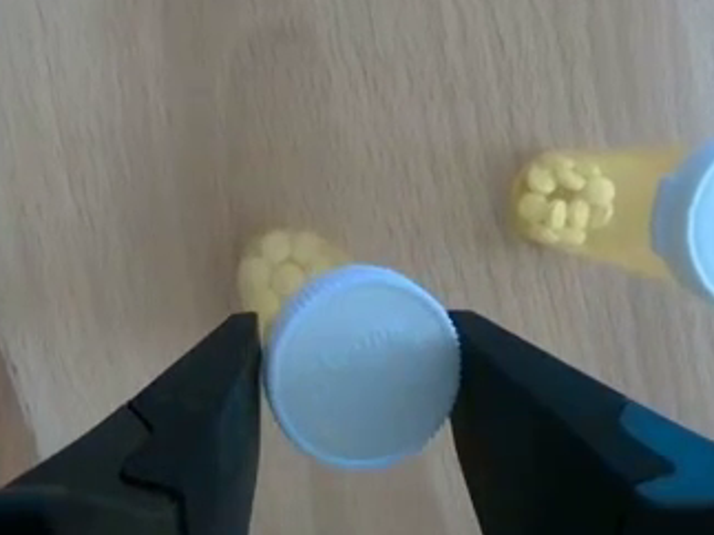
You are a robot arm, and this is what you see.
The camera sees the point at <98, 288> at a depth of 15 centimeters.
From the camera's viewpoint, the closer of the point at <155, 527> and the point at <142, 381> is the point at <155, 527>.
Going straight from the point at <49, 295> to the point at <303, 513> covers 7 centimeters.
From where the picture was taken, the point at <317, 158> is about 15 centimeters away.
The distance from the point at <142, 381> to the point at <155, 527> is 10 centimeters.
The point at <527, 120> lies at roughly 16 centimeters from the camera.
